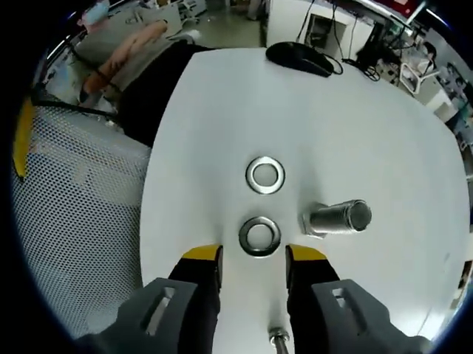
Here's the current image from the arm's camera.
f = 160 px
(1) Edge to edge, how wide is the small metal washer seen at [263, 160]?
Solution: ~3.5 cm
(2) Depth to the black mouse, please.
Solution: ~17.5 cm
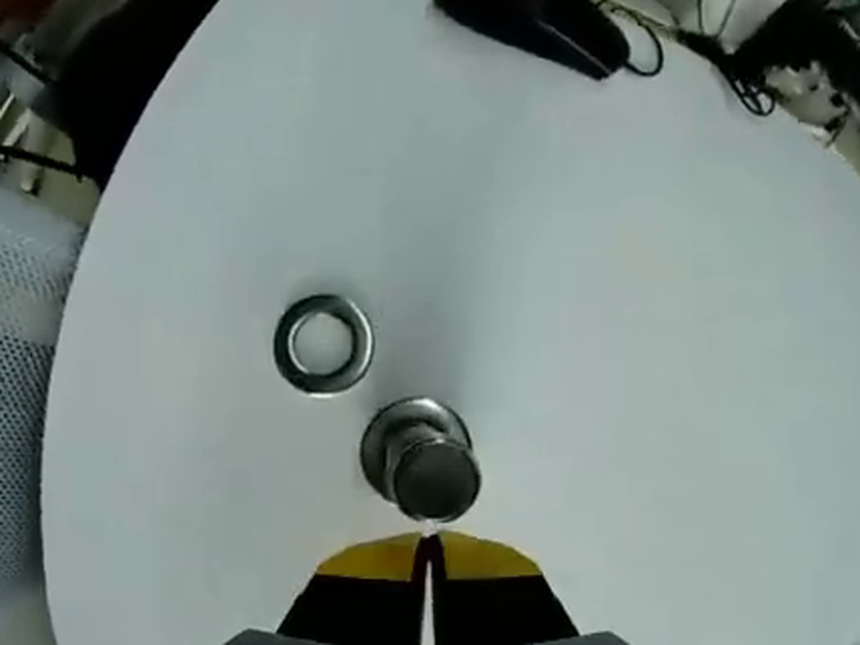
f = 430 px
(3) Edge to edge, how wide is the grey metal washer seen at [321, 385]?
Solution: ~3.7 cm
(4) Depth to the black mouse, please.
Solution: ~15.8 cm
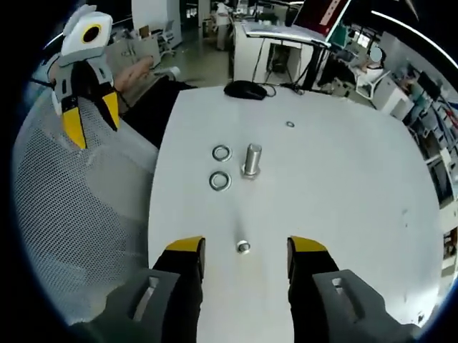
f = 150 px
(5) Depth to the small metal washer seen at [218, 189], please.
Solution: ~24.1 cm
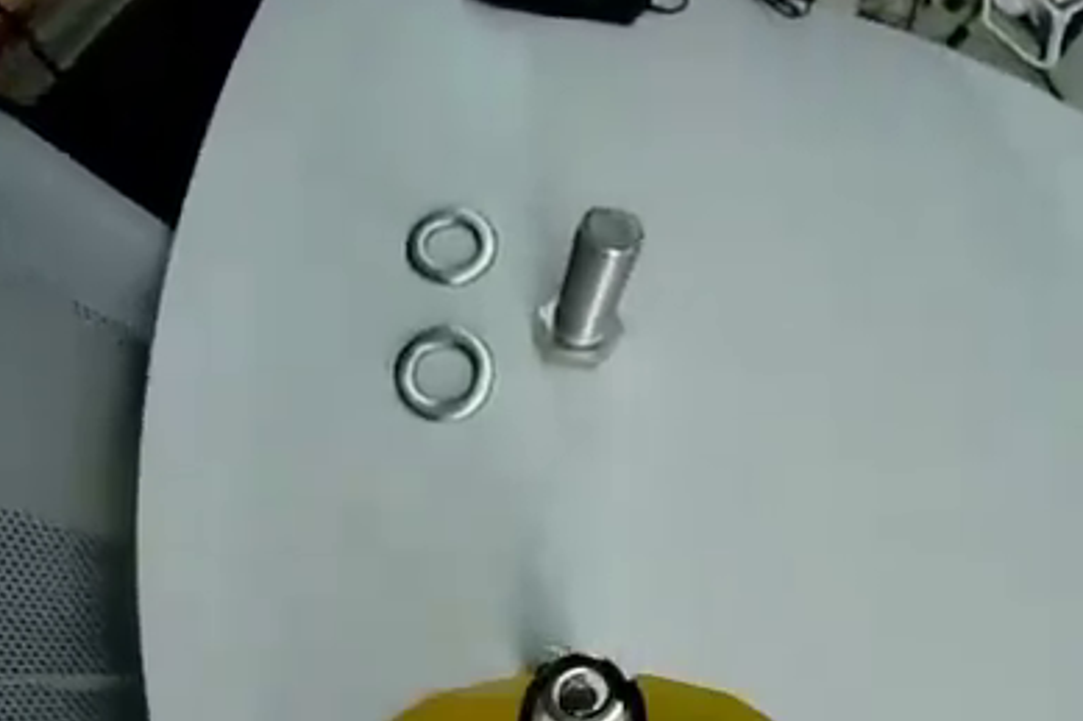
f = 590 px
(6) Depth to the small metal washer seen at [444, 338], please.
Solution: ~21.3 cm
